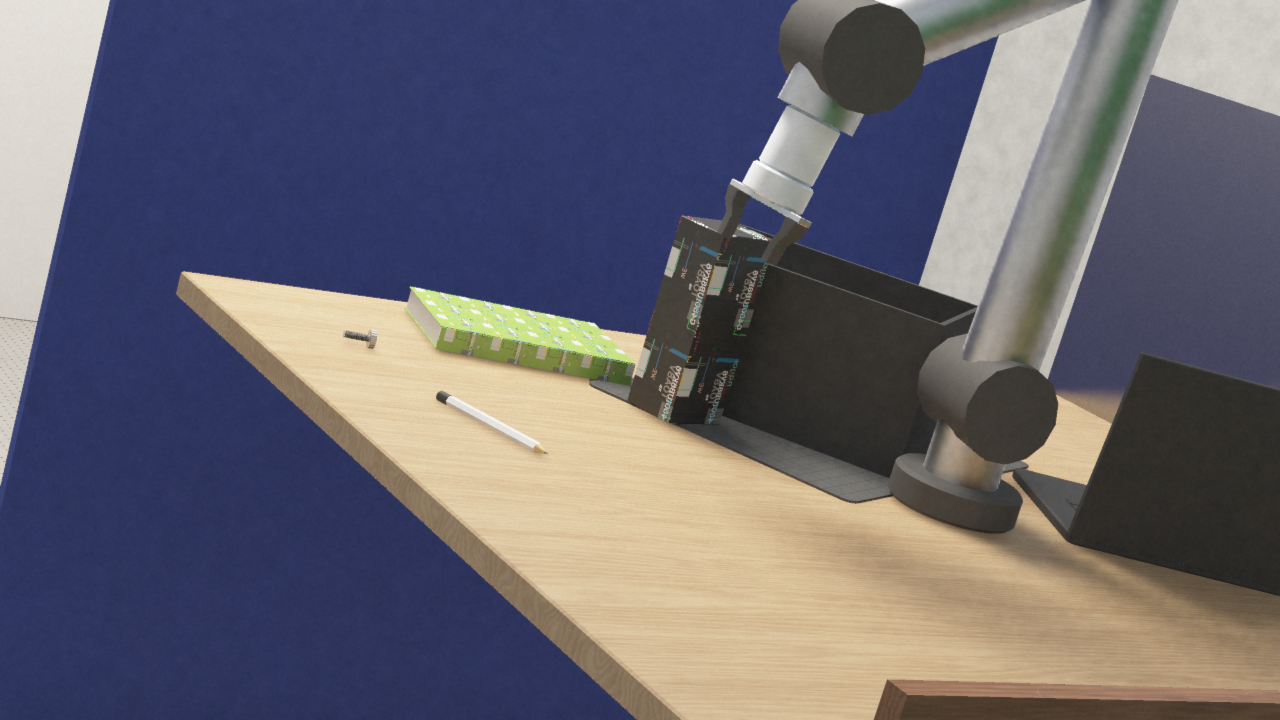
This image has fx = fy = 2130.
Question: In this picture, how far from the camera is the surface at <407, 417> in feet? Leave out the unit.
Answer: 6.3

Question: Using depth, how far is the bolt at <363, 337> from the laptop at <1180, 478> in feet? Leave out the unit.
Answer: 2.7

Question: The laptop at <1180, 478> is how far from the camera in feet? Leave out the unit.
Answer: 7.0

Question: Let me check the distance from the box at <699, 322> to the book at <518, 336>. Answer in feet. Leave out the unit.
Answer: 0.7

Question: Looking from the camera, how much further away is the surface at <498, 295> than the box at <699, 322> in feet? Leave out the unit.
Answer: 2.3

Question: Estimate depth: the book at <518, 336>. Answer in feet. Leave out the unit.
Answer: 7.3

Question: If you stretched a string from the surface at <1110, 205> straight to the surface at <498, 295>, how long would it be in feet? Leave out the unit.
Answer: 2.7

